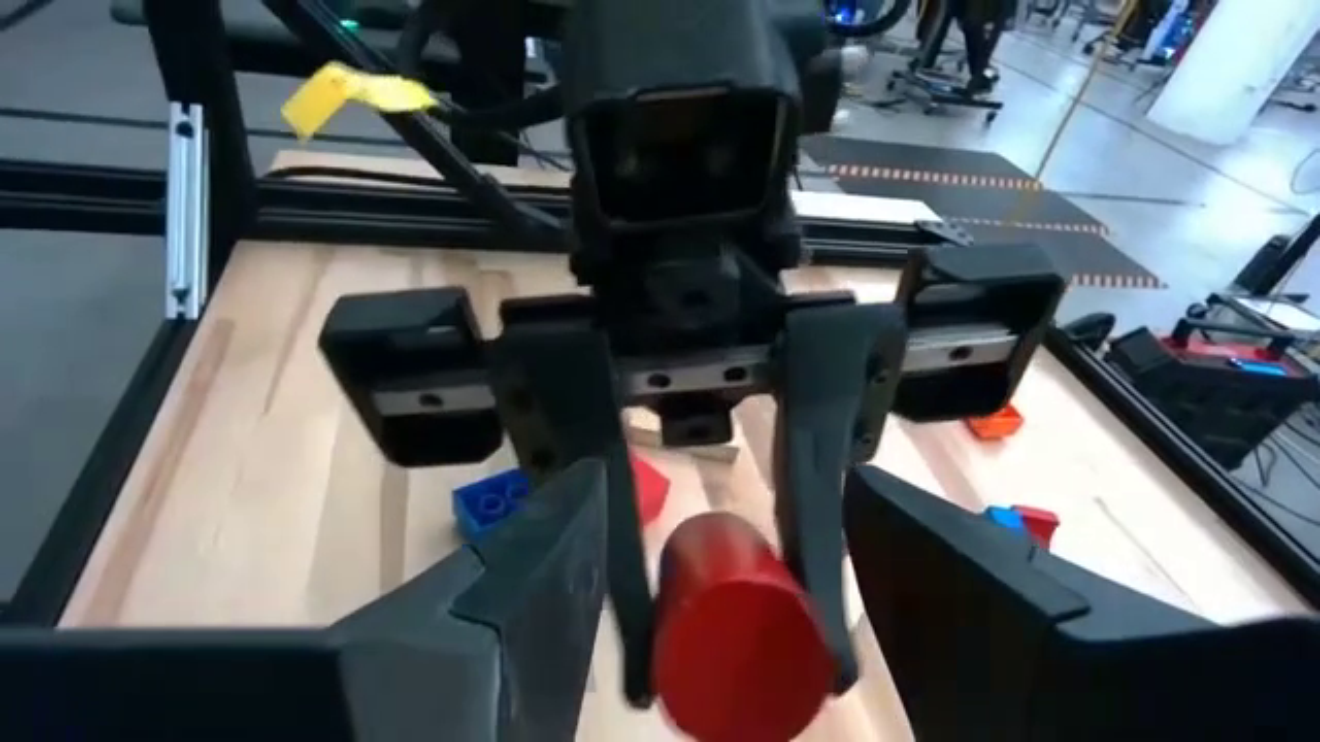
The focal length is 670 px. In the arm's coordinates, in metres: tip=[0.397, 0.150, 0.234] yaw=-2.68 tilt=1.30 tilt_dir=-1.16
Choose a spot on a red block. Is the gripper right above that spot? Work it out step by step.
Red block: pixel (737, 604)
Going straight down, the gripper lands at: (720, 549)
Gap right in the image ≈ 0.002 m
Gap up in the image ≈ -0.012 m
Image right, in the arm's axes = (cos(yaw), sin(yaw)) = (cos(-2.68), sin(-2.68)) = (-0.895, -0.445)
Image up, in the arm's axes = (-sin(yaw), cos(yaw)) = (0.445, -0.895)
Move = gap right × image right + gap up × image up = 0.002 × (-0.895, -0.445) + (-0.012) × (0.445, -0.895) = (-0.007, 0.010) m
Target = tip + move = (0.397, 0.150) + (-0.007, 0.010) = (0.390, 0.160) m
Distance to move = √((-0.007)² + 0.010²) = 0.012 m
Lined up (within 0.02 m)? 0.012 < 0.02, so yes
